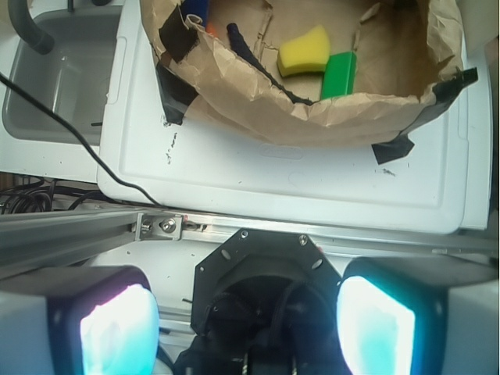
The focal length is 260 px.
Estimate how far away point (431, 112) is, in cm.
17.4
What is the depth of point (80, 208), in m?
0.28
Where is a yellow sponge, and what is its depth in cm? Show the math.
Position in the image: (305, 54)
Edges: (278, 53), (330, 47)
Apparent size = sqrt((330 - 278)^2 + (53 - 47)^2) = 52 px
Physical size: about 5.3 cm
Distance from the camera = focal length * physical size / apparent size = 260 * 5.3 / 52 = 26.5 cm
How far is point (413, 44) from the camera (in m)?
0.26
